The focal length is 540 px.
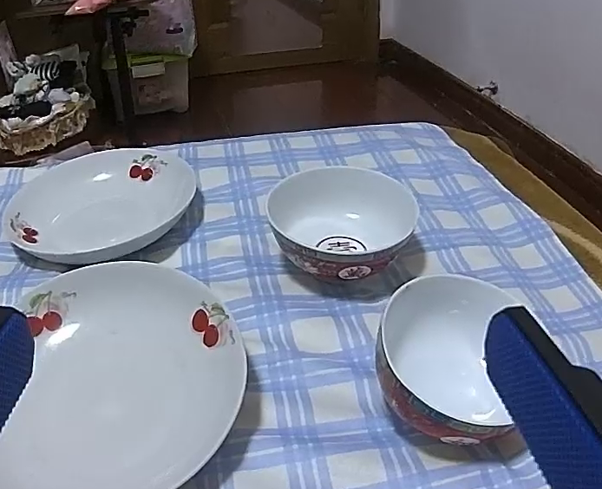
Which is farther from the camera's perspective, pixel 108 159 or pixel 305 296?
pixel 108 159

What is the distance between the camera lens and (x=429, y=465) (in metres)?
0.27

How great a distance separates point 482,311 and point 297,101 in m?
1.67

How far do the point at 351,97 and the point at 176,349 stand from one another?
1741 mm

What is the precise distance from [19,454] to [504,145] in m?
1.56

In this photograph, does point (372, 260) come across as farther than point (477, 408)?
Yes

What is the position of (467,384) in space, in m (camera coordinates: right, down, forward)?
(0.104, 0.091, 0.320)

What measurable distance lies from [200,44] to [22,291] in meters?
1.81

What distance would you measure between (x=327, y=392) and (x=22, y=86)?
4.400ft

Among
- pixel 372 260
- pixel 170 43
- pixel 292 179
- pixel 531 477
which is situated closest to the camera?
pixel 531 477

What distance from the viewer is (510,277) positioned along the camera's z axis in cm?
40.1

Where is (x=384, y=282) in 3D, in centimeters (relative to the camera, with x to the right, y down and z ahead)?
(6.2, 2.9, 39.6)

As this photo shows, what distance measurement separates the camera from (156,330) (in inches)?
13.61

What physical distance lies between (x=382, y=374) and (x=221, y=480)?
10.2cm

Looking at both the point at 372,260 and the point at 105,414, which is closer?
the point at 105,414

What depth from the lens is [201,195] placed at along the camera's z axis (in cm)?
50.0

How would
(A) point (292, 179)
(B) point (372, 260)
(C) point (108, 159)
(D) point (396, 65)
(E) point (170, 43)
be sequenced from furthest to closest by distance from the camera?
(D) point (396, 65) > (E) point (170, 43) > (C) point (108, 159) > (A) point (292, 179) > (B) point (372, 260)

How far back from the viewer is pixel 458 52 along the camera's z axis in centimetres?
171.9

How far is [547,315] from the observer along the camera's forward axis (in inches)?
14.47

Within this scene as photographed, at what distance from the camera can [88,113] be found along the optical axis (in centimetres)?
157.0

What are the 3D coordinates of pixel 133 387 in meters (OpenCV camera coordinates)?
(-0.102, 0.092, 0.315)

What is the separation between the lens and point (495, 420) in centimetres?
29.2

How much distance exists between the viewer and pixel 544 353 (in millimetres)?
90
